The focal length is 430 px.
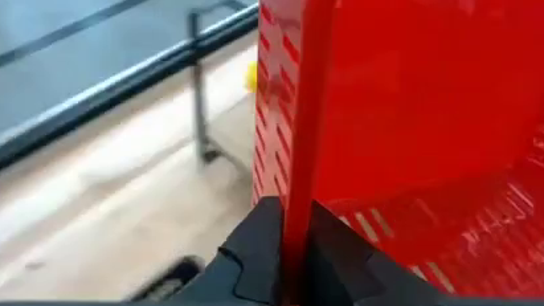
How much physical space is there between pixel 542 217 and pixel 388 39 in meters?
0.110

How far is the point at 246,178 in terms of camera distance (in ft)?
1.466

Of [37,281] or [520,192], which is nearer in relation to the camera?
[520,192]

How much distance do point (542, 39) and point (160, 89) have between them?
1.341 feet

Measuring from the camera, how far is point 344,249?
0.076 metres

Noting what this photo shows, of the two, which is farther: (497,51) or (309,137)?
(497,51)

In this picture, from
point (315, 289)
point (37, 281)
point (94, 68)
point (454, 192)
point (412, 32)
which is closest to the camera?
point (315, 289)

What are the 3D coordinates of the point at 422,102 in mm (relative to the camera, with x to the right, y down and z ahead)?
(63, -21, 183)

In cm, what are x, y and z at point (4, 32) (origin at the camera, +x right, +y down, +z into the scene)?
(-122.2, -55.0, 187.3)

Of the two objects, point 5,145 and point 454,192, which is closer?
point 454,192

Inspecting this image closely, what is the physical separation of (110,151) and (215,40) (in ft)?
0.678

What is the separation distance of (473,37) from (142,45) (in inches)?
74.36

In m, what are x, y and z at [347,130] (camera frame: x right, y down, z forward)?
(0.030, -0.009, 0.175)

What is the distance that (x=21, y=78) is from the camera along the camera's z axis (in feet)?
5.599

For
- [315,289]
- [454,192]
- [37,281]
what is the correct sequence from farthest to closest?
[37,281], [454,192], [315,289]

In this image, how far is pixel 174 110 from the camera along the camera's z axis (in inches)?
19.44

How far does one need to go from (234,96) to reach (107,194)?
18.8cm

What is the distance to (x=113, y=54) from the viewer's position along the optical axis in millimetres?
1837

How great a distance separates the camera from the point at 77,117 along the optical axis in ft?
1.518

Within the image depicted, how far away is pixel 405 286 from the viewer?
0.063 metres

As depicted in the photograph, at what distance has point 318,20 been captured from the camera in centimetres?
7.1

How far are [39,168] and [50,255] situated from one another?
0.324 ft

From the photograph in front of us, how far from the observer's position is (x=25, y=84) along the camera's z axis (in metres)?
1.695
